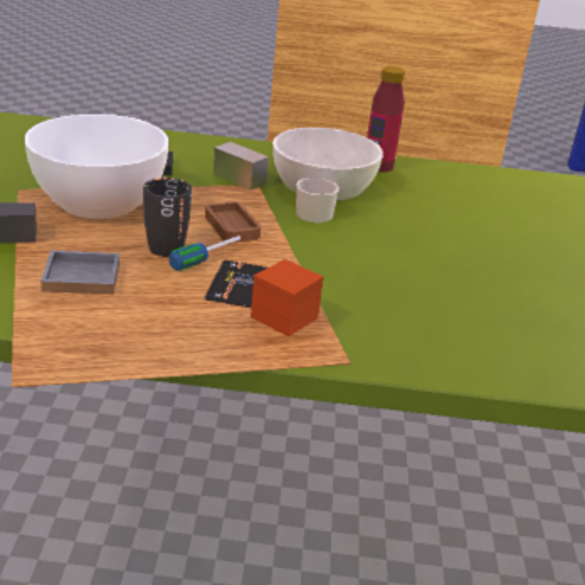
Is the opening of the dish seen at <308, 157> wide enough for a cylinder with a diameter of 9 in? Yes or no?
No.
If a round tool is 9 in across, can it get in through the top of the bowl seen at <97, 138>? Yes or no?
No.
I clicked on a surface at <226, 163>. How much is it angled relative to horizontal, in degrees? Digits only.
89
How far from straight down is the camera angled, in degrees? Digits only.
59
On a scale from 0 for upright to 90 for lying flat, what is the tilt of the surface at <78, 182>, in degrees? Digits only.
10
